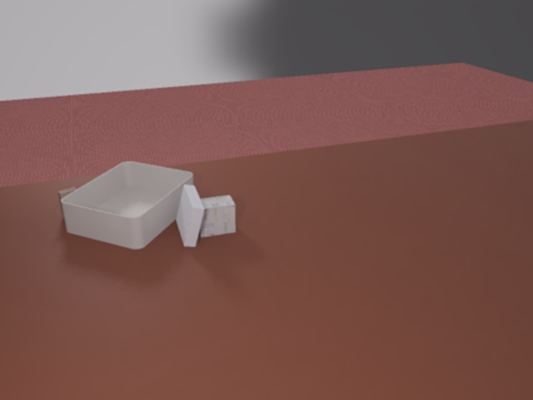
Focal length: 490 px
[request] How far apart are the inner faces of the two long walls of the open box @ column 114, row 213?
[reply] About 18.6 centimeters
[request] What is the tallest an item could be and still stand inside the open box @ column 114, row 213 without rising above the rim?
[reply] About 6.7 centimeters
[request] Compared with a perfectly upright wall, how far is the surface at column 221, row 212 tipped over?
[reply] About 0 deg
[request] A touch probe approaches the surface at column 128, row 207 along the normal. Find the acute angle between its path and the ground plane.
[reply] About 90 deg
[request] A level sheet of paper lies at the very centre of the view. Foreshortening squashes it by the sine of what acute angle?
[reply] About 27 deg
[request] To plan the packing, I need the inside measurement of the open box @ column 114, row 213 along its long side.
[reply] About 22.6 centimeters
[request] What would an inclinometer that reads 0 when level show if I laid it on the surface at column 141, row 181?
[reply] About 90 deg
